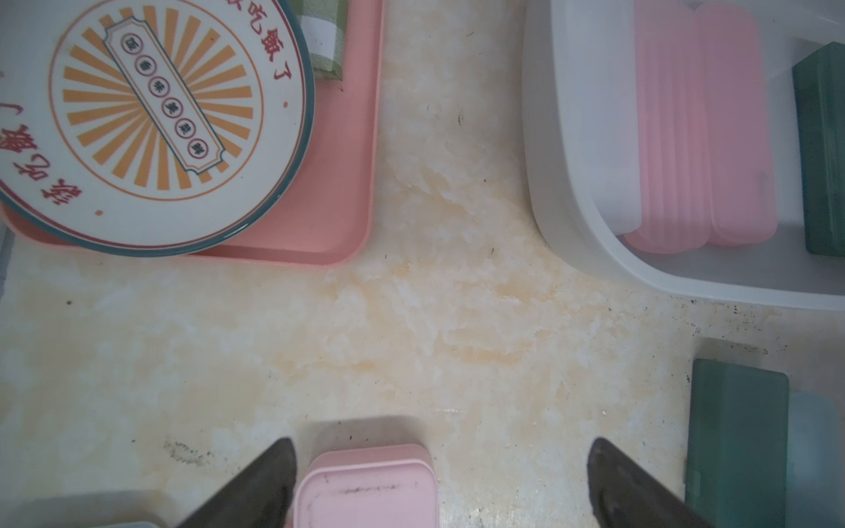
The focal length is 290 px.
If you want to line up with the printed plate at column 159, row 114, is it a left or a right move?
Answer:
left
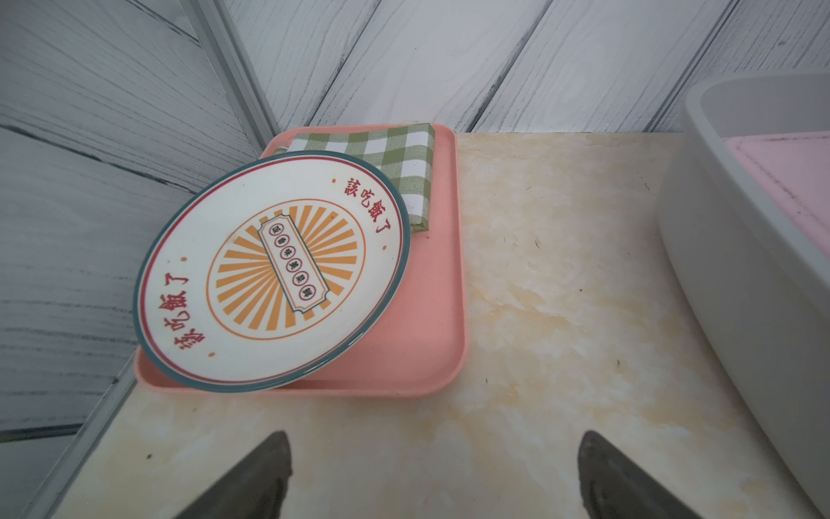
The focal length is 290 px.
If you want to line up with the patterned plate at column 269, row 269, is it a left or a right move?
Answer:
left
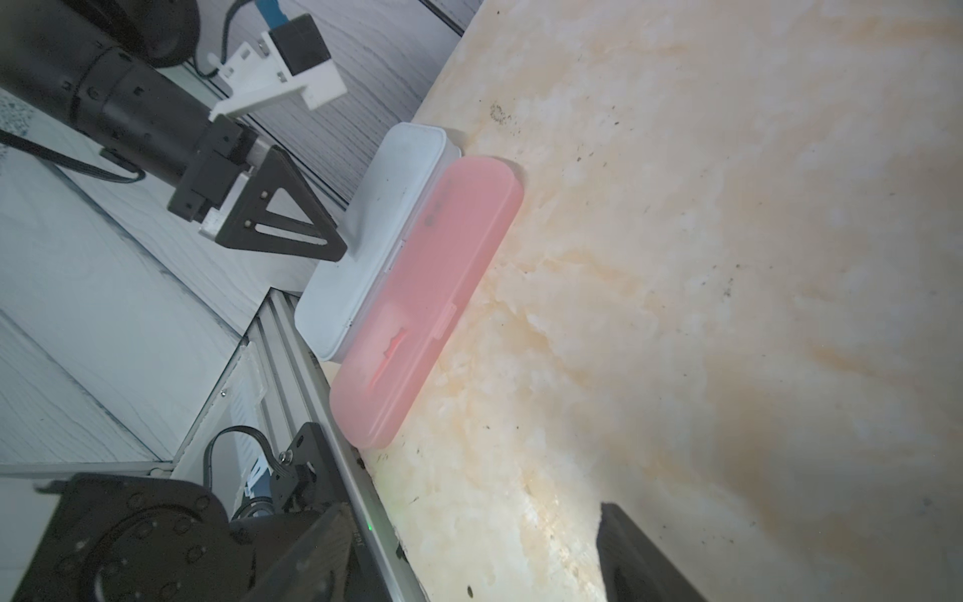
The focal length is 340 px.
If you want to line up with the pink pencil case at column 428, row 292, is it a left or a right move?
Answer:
left
